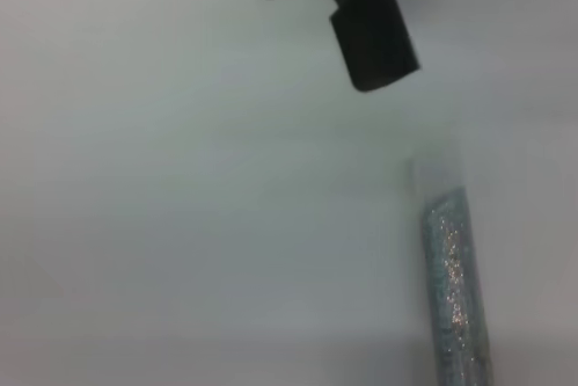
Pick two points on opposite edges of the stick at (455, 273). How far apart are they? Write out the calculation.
True size ≈ 1.4 cm
Opposite edges: (428, 277), (476, 271)
Size in pixels = √((476 − 428)² + (277 − 271)²) = 48 px
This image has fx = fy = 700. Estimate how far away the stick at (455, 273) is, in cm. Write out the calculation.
Distance = focal length × true size / size in pixels = 700 × 1.4 / 48 = 20.4 cm
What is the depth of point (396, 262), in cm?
21.3
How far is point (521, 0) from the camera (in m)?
0.24
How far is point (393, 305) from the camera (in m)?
0.21
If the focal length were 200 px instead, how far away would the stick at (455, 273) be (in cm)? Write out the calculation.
Distance = focal length × true size / size in pixels = 200 × 1.4 / 48 = 5.8 cm
